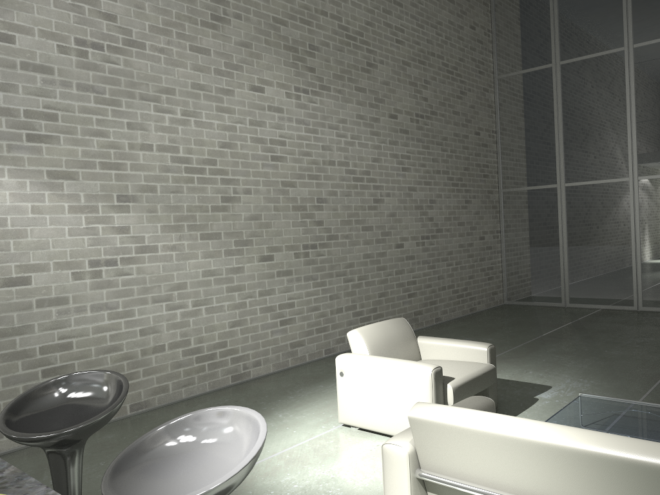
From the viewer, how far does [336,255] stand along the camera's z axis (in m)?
6.78

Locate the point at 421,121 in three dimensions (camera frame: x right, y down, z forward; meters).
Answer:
(1.33, -1.82, 8.25)

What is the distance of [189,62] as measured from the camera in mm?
5277

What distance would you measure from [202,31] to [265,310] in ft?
9.16

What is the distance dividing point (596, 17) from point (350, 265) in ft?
18.9

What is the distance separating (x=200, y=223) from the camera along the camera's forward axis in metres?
5.33

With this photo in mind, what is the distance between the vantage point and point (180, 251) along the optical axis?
16.9 feet

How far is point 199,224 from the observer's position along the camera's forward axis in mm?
5324

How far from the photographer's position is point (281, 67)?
616 centimetres

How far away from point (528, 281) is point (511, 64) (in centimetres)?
376

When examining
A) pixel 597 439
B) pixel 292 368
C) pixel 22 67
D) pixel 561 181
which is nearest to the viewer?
pixel 597 439

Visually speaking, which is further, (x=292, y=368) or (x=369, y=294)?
(x=369, y=294)

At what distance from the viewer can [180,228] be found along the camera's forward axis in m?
5.16

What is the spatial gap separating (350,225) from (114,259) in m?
3.09

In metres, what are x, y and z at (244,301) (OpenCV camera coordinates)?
(-0.85, 0.54, 5.71)

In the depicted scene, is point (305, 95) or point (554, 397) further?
point (305, 95)

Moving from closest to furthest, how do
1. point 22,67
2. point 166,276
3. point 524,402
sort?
point 22,67, point 524,402, point 166,276

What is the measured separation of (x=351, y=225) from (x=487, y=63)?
188 inches

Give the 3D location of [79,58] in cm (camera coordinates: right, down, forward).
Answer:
(-197, -149, 450)

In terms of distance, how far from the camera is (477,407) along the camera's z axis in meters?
2.88

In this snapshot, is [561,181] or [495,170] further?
[495,170]

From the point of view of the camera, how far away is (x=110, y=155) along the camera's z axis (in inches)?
184

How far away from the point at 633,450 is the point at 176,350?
4040 mm
